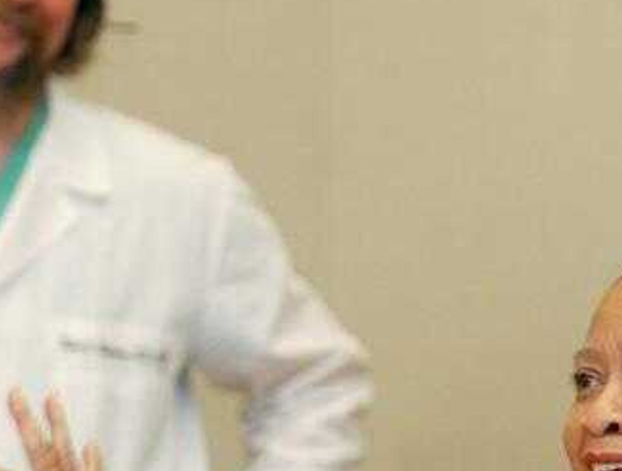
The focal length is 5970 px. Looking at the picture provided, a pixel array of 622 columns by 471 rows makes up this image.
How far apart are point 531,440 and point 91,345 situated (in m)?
2.51

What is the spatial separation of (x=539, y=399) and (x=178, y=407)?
2208 millimetres

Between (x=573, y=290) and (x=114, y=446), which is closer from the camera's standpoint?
(x=114, y=446)

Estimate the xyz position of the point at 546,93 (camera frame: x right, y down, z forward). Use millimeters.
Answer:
(450, -273, 11443)

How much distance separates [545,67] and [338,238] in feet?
2.60

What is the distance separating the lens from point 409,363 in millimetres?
11793

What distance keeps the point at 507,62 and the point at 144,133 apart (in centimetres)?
223

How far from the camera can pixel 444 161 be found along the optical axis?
1169cm

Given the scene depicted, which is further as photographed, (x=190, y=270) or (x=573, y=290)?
(x=573, y=290)

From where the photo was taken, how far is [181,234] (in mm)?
9254

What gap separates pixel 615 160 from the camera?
1127 cm

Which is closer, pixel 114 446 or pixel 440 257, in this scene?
pixel 114 446

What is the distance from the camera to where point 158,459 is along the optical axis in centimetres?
913

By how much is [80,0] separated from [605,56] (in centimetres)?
201

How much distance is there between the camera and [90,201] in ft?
30.1

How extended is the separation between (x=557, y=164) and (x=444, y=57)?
431 mm

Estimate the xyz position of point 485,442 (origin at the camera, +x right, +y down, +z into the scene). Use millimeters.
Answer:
(339, 400, 11570)

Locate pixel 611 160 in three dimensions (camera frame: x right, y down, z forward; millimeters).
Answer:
(566, -141, 11275)

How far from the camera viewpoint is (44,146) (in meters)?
9.20

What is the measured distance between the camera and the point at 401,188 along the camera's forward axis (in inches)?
466

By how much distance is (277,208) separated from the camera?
39.3ft
